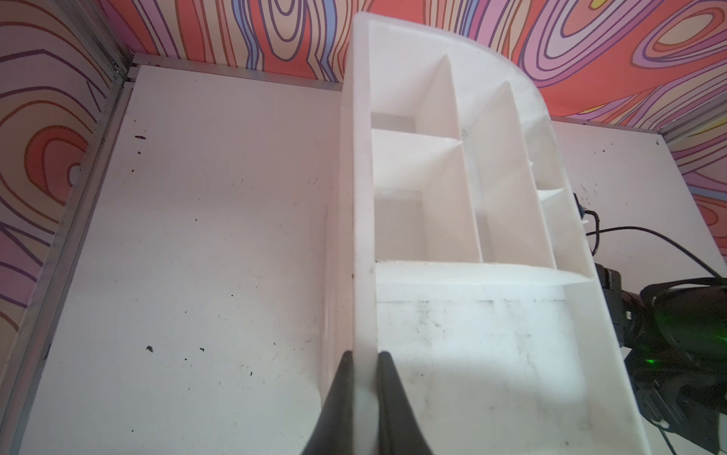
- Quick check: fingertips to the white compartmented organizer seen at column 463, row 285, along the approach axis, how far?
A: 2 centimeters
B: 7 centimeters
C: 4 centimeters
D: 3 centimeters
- B
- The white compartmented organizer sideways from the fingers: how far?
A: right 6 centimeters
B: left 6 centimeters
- A
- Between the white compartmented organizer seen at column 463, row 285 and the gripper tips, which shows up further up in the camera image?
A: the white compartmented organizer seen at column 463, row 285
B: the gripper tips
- A
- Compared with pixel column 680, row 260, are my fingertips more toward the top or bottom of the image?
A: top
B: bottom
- B
